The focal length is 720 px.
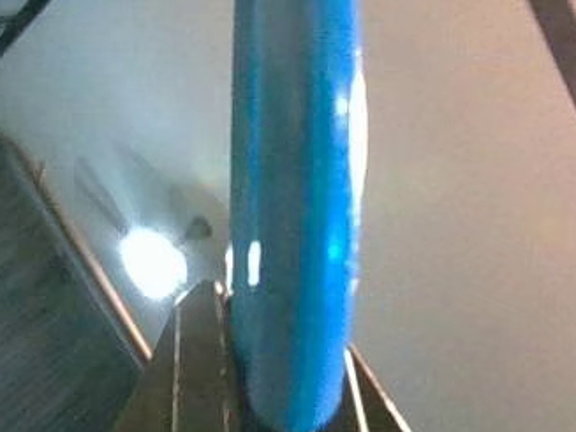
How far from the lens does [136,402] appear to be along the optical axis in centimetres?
7.5

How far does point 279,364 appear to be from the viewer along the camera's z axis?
0.07 meters

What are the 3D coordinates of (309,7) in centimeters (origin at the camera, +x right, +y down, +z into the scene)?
(0.2, -1.9, 6.4)

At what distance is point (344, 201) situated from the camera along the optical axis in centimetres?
6.4

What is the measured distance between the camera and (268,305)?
0.214 ft

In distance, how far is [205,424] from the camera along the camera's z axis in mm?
72

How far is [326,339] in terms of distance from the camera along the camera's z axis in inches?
2.59

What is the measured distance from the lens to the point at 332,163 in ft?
0.21

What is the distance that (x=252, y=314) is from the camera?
0.223 ft

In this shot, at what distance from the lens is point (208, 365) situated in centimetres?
7.7
